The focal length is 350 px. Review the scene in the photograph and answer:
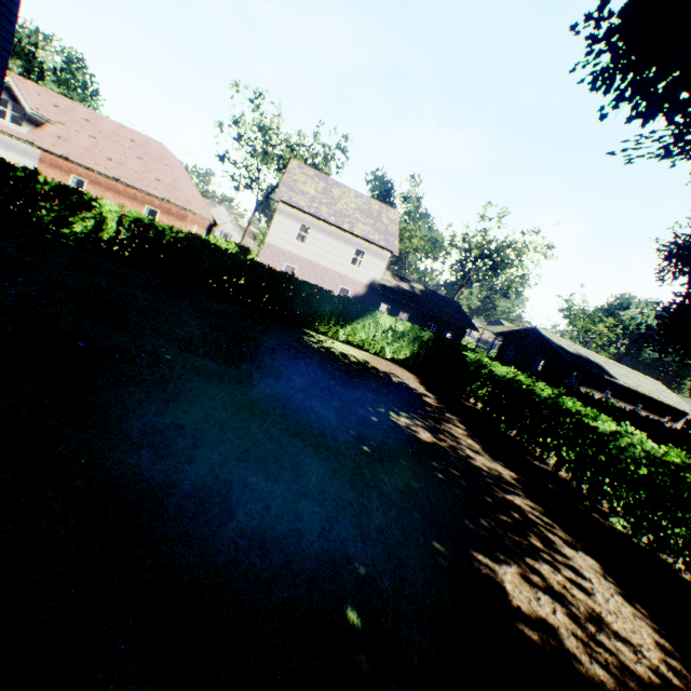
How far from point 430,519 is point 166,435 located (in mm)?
4170

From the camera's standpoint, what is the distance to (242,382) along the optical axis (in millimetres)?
7715

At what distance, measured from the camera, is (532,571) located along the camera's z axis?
5.23 metres

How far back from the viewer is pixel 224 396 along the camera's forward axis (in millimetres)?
6695

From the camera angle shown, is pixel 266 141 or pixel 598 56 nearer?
pixel 598 56

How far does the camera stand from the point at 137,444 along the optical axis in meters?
4.44

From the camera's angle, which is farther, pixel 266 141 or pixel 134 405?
pixel 266 141

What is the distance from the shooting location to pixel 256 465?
5.00m

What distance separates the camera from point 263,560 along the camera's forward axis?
353 centimetres

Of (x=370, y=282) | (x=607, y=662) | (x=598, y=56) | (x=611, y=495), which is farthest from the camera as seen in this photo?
(x=370, y=282)

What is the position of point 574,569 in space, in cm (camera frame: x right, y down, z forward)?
(383, 374, 577)

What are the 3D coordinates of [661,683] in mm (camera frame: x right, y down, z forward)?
(3735, 4003, 4086)

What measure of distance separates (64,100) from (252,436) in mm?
36410

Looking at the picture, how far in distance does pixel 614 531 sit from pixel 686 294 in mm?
28120

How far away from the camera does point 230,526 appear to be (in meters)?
3.78

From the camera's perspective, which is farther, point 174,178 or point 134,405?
point 174,178

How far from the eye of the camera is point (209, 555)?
11.0ft

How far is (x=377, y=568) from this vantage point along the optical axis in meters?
4.04

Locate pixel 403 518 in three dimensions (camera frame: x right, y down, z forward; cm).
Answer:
(87, 261, 520)

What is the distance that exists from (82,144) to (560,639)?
35740 mm

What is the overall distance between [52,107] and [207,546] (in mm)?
36713

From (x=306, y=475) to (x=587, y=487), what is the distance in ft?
24.8

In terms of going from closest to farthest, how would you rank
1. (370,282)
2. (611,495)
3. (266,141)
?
1. (611,495)
2. (370,282)
3. (266,141)
